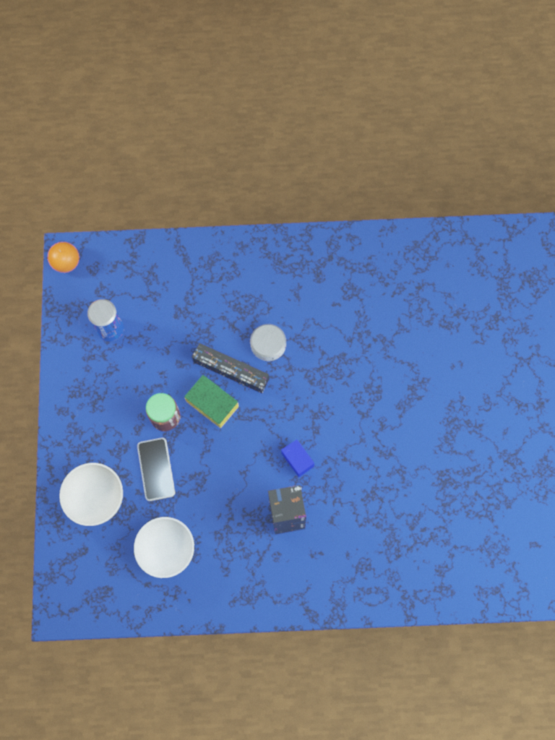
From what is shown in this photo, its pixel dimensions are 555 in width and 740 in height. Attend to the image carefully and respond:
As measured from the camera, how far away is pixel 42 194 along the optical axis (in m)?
3.386

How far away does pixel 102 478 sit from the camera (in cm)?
230.4

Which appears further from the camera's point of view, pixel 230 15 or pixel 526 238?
pixel 230 15

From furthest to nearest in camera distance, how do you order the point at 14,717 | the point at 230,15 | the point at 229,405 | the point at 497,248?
the point at 230,15
the point at 14,717
the point at 497,248
the point at 229,405

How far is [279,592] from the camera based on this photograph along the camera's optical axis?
223.5 centimetres

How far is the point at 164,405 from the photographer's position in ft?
7.427

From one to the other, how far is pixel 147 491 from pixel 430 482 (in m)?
0.658

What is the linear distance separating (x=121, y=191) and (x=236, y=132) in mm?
452

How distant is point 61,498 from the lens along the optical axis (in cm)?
225.0

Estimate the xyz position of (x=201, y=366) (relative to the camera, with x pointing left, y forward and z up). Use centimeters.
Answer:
(18.2, 238.5, 1.0)

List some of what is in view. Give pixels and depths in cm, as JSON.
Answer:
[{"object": "block", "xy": [298, 458], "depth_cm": 227.9}]

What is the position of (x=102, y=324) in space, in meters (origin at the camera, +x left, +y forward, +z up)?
(0.406, 2.297, 0.106)

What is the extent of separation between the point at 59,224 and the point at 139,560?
152.1cm

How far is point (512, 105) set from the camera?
346.0 centimetres

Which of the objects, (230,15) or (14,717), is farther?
(230,15)

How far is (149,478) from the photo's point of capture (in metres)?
2.306

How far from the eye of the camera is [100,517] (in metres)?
2.273

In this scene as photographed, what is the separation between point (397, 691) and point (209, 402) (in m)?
1.162
